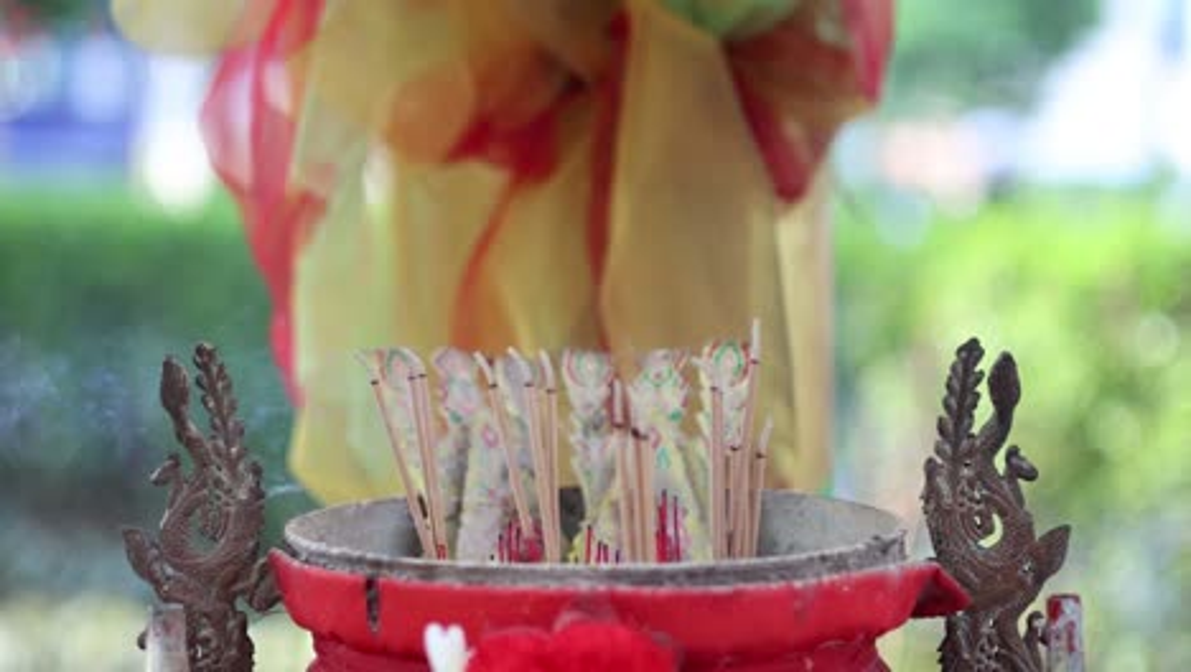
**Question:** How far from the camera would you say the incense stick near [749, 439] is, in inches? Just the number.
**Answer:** 97.7

